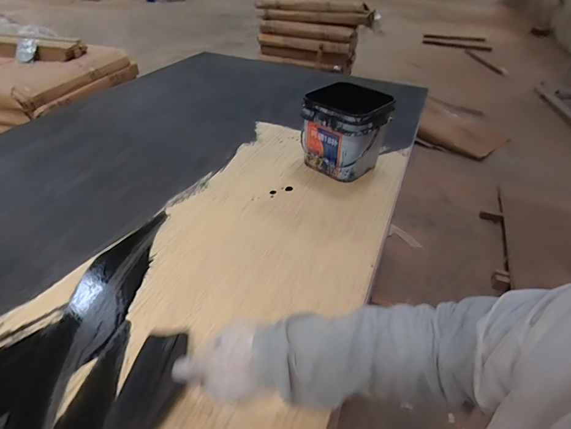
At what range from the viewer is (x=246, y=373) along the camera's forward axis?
40.5 centimetres

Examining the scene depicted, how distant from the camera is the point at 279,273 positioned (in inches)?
28.29

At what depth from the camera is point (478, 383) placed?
1.038ft

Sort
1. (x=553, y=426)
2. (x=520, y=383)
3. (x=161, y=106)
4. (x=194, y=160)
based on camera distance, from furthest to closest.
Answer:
(x=161, y=106) → (x=194, y=160) → (x=520, y=383) → (x=553, y=426)

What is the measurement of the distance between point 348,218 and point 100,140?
782 millimetres

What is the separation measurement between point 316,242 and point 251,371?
404 millimetres

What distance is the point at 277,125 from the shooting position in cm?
123.6

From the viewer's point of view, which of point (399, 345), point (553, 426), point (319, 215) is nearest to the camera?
point (553, 426)

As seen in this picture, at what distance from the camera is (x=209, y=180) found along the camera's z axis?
38.00 inches

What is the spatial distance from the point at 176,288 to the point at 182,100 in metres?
0.803

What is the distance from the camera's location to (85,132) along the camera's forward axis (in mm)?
1113

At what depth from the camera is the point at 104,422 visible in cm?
49.6

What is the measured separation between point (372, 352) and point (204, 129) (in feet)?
3.007

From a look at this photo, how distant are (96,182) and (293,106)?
2.410 ft

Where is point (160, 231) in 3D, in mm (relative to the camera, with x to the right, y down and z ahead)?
(-283, 39, 798)

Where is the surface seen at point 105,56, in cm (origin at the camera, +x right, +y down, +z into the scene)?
(-99.7, -87.5, 195.5)

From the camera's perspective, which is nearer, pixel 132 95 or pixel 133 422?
pixel 133 422

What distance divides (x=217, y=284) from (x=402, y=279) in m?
1.224

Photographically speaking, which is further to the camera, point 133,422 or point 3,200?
point 3,200

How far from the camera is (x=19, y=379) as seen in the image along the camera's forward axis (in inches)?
20.97

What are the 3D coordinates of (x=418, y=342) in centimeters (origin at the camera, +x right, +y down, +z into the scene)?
(15.2, 14.6, 40.4)

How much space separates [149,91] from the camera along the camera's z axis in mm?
1331
